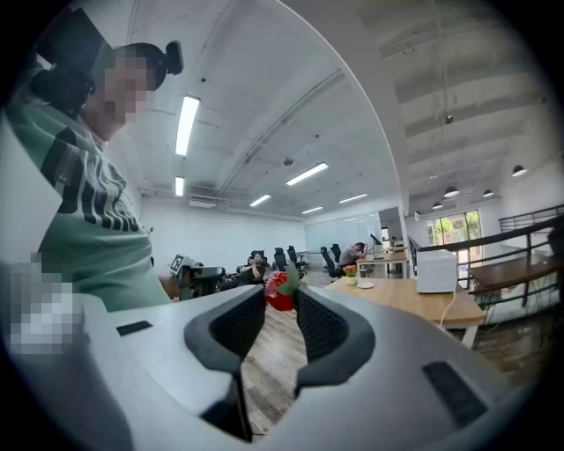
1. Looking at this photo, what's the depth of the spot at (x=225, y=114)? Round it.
Judging by eye, the spot at (x=225, y=114) is 1.8 m from the camera.
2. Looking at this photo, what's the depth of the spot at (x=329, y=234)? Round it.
Judging by eye, the spot at (x=329, y=234) is 6.5 m from the camera.
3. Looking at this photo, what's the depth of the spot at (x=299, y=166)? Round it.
Judging by eye, the spot at (x=299, y=166) is 3.9 m from the camera.
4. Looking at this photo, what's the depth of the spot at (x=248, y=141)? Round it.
Judging by eye, the spot at (x=248, y=141) is 2.6 m from the camera.
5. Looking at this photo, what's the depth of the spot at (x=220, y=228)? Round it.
Judging by eye, the spot at (x=220, y=228) is 5.0 m from the camera.
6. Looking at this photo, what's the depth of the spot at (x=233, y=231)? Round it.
Judging by eye, the spot at (x=233, y=231) is 5.3 m from the camera.
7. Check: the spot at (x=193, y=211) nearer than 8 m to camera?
yep
